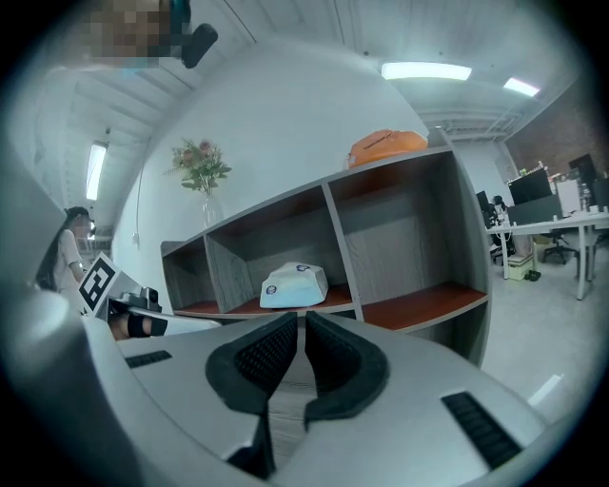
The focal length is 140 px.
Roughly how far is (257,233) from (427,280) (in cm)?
47.1

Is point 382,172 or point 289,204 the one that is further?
point 289,204

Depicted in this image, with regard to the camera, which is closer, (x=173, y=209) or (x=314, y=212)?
(x=314, y=212)

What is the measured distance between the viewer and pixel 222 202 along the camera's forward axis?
433 millimetres

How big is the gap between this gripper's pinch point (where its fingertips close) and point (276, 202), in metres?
0.200

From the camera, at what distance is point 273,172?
0.381 metres

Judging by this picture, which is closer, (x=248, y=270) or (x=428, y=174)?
(x=428, y=174)

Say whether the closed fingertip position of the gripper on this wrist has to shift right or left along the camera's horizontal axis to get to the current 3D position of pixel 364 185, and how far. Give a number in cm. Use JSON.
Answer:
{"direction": "right", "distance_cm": 12.7}

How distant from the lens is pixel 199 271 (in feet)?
1.609

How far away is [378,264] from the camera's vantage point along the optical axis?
31.6 cm

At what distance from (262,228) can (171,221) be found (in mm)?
530

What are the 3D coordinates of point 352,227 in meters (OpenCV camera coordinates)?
(0.114, -0.035, 0.333)

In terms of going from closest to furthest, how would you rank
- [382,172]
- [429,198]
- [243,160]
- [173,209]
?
[382,172]
[429,198]
[243,160]
[173,209]

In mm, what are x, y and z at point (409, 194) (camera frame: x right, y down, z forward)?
(250, -114, 289)

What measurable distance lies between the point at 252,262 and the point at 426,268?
0.471 metres

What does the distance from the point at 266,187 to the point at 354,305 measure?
14.33 inches

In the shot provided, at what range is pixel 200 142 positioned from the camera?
0.292 meters

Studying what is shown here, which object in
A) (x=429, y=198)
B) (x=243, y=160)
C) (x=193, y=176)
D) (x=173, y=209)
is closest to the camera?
(x=429, y=198)

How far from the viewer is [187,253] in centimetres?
43.6

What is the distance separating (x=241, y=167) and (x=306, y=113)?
268mm

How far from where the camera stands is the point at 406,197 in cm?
29.2

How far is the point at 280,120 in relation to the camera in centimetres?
37.6

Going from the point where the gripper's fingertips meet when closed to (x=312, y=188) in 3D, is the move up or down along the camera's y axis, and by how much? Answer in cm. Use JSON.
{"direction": "up", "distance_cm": 14.5}

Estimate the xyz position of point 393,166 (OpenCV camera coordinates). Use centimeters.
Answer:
(14.9, -12.7, 20.3)

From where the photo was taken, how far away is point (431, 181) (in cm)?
25.3

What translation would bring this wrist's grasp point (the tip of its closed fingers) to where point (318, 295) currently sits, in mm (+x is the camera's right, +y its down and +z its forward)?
(31, 41, 138)

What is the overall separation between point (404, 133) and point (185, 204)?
76.4 centimetres
